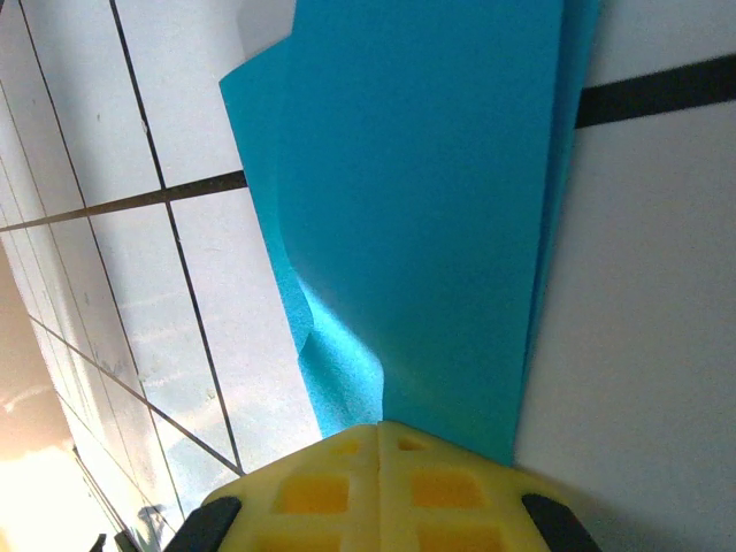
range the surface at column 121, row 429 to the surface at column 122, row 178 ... 8.7 in
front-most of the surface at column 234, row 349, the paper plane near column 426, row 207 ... the paper plane near column 426, row 207
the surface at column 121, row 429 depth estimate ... 12.4 in
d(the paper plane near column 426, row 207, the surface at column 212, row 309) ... 3.7 in
